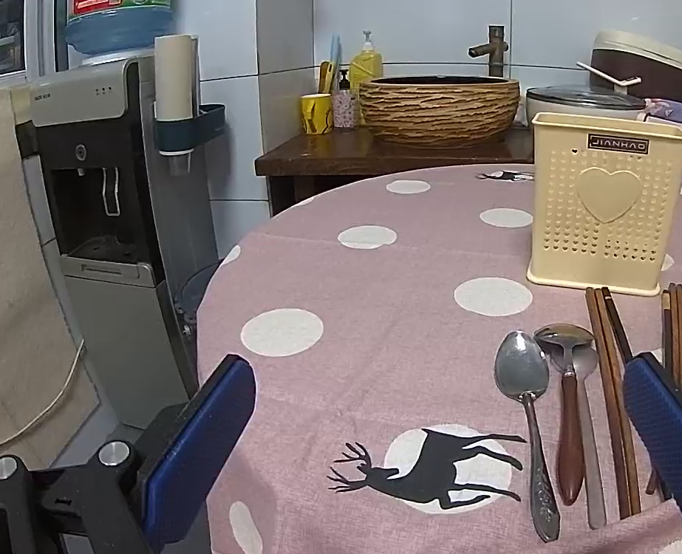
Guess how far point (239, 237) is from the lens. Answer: 1.147 m, roughly.
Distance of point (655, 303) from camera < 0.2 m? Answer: no
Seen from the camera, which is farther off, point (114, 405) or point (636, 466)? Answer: Point (114, 405) lies farther out.
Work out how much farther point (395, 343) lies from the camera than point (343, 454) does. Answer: Looks like 0.091 m.
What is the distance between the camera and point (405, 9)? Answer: About 1.140 m from the camera.
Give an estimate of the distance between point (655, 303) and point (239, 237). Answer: 0.980 m
